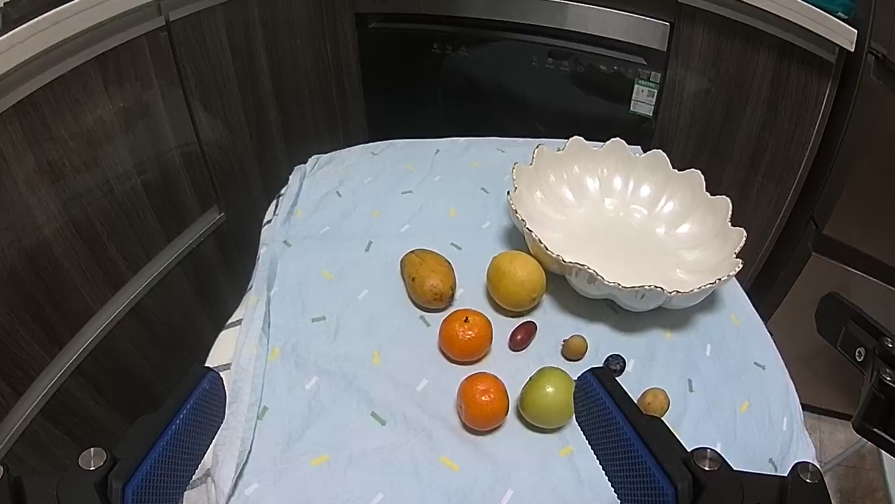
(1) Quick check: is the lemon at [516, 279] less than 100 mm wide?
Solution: Yep
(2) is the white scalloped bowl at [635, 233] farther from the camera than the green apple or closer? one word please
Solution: Farther
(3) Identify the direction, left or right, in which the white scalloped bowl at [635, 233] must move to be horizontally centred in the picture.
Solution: Left
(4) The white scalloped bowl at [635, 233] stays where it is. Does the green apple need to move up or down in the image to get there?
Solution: Up
